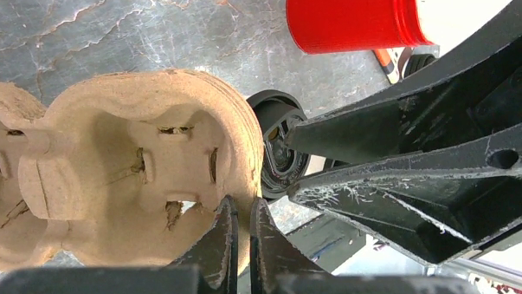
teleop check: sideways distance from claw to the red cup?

Right 107 mm

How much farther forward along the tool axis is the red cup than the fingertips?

Approximately 266 mm

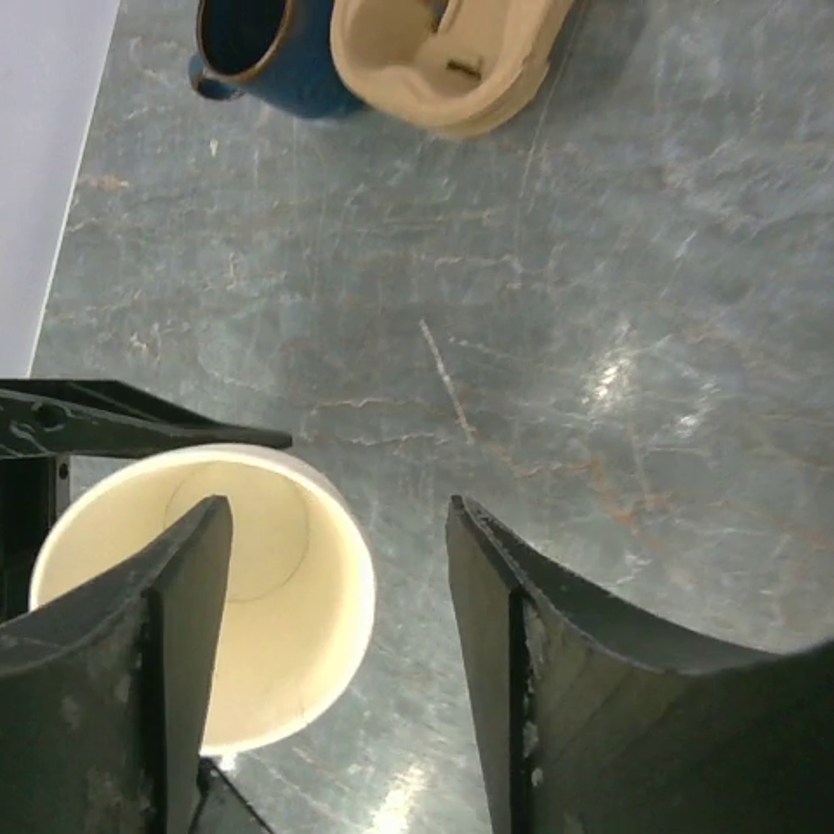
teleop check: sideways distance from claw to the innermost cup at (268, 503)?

Left 25 mm

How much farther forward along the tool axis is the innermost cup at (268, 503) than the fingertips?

Approximately 49 mm

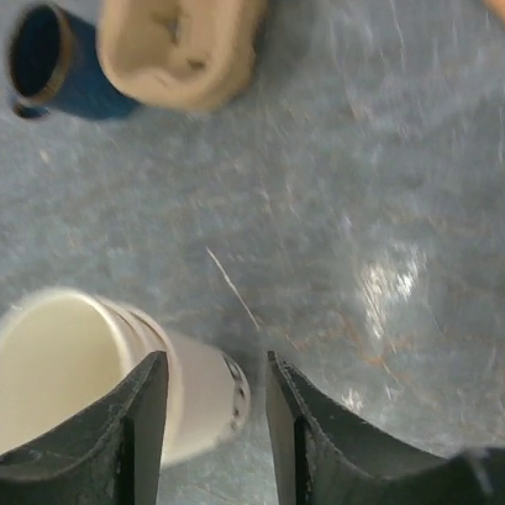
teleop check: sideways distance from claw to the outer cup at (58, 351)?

Left 77 mm

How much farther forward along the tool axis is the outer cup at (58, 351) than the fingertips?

Approximately 50 mm

